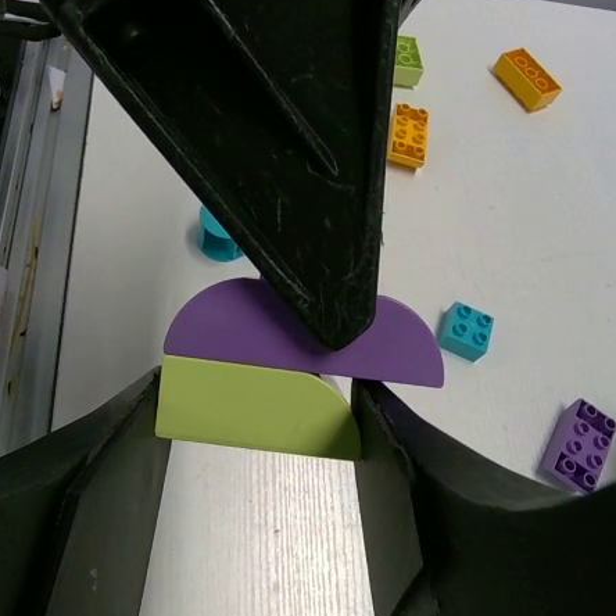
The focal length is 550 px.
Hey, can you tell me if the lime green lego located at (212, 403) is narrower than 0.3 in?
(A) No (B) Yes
A

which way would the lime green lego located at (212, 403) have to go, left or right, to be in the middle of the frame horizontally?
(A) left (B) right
B

